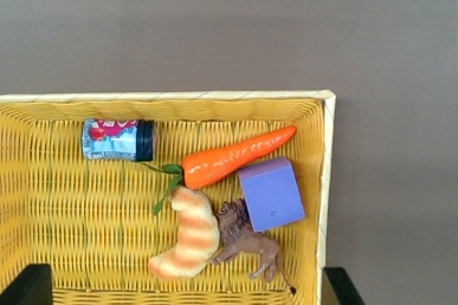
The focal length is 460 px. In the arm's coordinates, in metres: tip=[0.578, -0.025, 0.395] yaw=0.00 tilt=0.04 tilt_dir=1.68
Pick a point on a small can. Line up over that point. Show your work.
Small can: at (107, 138)
Spot straight below the gripper: (211, 134)
Offset right in the image ≈ -0.114 m
Offset up in the image ≈ 0.003 m
Image right, in the arm's axes = (cos(yaw), sin(yaw)) = (cos(0.00), sin(0.00)) = (1.000, 0.000)
Image up, in the arm's axes = (-sin(yaw), cos(yaw)) = (0.000, 1.000)
Move = offset right · image right + offset up · image up = -0.114 · (1.000, 0.000) + 0.003 · (0.000, 1.000) = (-0.114, 0.003) m
Goal = tip + move = (0.578, -0.025) + (-0.114, 0.003) = (0.464, -0.022) m
Distance to move = √((-0.114)² + 0.003²) = 0.114 m
Already lined up (within 0.02 m)? 0.114 ≥ 0.02, so no
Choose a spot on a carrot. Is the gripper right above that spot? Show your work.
Carrot: at (207, 167)
Spot straight below the gripper: (211, 134)
Offset right in the image ≈ -0.004 m
Offset up in the image ≈ -0.034 m
Image right, in the arm's axes = (cos(yaw), sin(yaw)) = (cos(0.00), sin(0.00)) = (1.000, 0.000)
Image up, in the arm's axes = (-sin(yaw), cos(yaw)) = (0.000, 1.000)
Move = offset right · image right + offset up · image up = -0.004 · (1.000, 0.000) + (-0.034) · (0.000, 1.000) = (-0.004, -0.034) m
Goal = tip + move = (0.578, -0.025) + (-0.004, -0.034) = (0.574, -0.059) m
Distance to move = √((-0.004)² + (-0.034)²) = 0.034 m
Lined up (within 0.02 m)? 0.034 ≥ 0.02, so no
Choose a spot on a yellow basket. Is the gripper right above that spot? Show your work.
Yellow basket: at (57, 208)
Spot straight below the gripper: (211, 134)
Offset right in the image ≈ -0.191 m
Offset up in the image ≈ -0.090 m
Image right, in the arm's axes = (cos(yaw), sin(yaw)) = (cos(0.00), sin(0.00)) = (1.000, 0.000)
Image up, in the arm's axes = (-sin(yaw), cos(yaw)) = (0.000, 1.000)
Move = offset right · image right + offset up · image up = -0.191 · (1.000, 0.000) + (-0.090) · (0.000, 1.000) = (-0.191, -0.090) m
Goal = tip + move = (0.578, -0.025) + (-0.191, -0.090) = (0.387, -0.115) m
Distance to move = √((-0.191)² + (-0.090)²) = 0.211 m
Lined up (within 0.02 m)? 0.211 ≥ 0.02, so no
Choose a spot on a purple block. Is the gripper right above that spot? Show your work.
Purple block: at (270, 186)
Spot straight below the gripper: (211, 134)
Offset right in the image ≈ 0.065 m
Offset up in the image ≈ -0.051 m
Image right, in the arm's axes = (cos(yaw), sin(yaw)) = (cos(0.00), sin(0.00)) = (1.000, 0.000)
Image up, in the arm's axes = (-sin(yaw), cos(yaw)) = (0.000, 1.000)
Move = offset right · image right + offset up · image up = 0.065 · (1.000, 0.000) + (-0.051) · (0.000, 1.000) = (0.065, -0.051) m
Goal = tip + move = (0.578, -0.025) + (0.065, -0.051) = (0.643, -0.076) m
Distance to move = √(0.065² + (-0.051)²) = 0.083 m
Lined up (within 0.02 m)? 0.083 ≥ 0.02, so no
